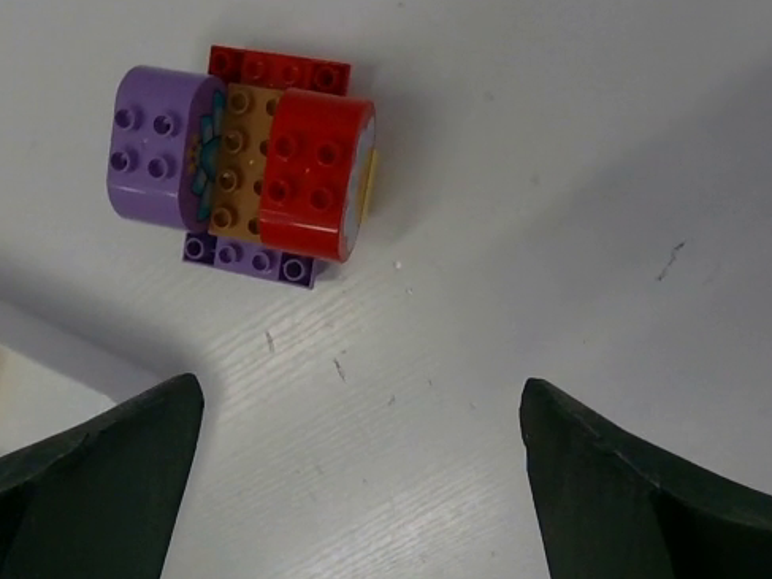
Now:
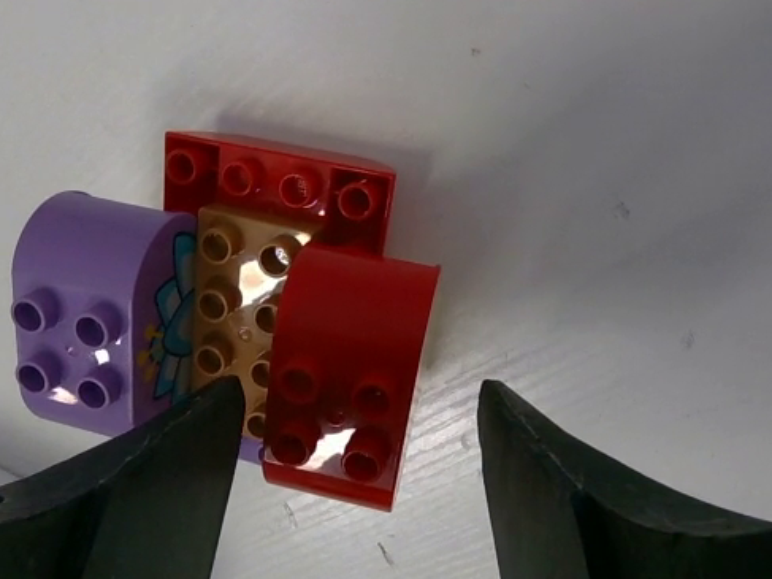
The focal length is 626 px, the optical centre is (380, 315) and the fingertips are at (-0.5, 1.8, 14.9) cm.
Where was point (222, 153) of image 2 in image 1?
[246, 56]
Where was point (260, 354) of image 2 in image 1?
[259, 174]
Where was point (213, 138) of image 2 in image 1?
[241, 49]
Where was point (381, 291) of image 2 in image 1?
[335, 106]
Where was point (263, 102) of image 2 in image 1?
[273, 34]
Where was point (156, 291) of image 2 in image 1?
[200, 116]
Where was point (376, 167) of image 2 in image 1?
[339, 62]
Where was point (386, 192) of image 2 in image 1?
[344, 75]
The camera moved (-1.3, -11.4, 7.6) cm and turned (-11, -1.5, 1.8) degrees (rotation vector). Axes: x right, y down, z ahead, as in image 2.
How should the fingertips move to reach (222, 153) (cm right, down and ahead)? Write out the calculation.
Same point in image 1: (246, 56)
Lens distortion: small
Without the rotation = (246, 56) rotated by (11, 1.5, -1.8) degrees = (239, -92)
Parallax in y = -92 - 153 = -245 px
Pixels from centre = -92 - 315 = -407 px
Depth = (focal length * move down - pixels from centre * move ahead) / parallax = (626 * (-11.4) - (-407) * 7.6) / (-245) = (-7136.4 - (-3093.2)) / (-245) = -4043.2 / (-245) = 16.5 cm
Right of the camera = (x - centre x) * depth / focal length = (222 - 380) * 16.5 / 626 = -4.2 cm
Down from the camera = (y - centre y) * depth / focal length = (153 - 315) * 16.5 / 626 = -4.3 cm
Offset = (right, down, depth) - fingertips = (-4.2, -4.3, 16.5) - (-0.5, 1.8, 14.9) = (-3.7, -6.1, 1.6) cm
Between the fingers? no
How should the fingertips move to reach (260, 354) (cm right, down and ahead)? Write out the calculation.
Same point in image 1: (259, 174)
Lens distortion: small
Without the rotation = (259, 174) rotated by (11, 1.5, -1.8) degrees = (262, 45)
Parallax in y = 45 - 354 = -309 px
Pixels from centre = 45 - 315 = -270 px
Depth = (focal length * move down - pixels from centre * move ahead) / parallax = (626 * (-11.4) - (-270) * 7.6) / (-309) = (-7136.4 - (-2052)) / (-309) = -5084.4 / (-309) = 16.5 cm
Right of the camera = (x - centre x) * depth / focal length = (260 - 380) * 16.5 / 626 = -3.2 cm
Down from the camera = (y - centre y) * depth / focal length = (354 - 315) * 16.5 / 626 = 1.0 cm
Offset = (right, down, depth) - fingertips = (-3.2, 1.0, 16.5) - (-0.5, 1.8, 14.9) = (-2.7, -0.8, 1.6) cm
Between the fingers? no
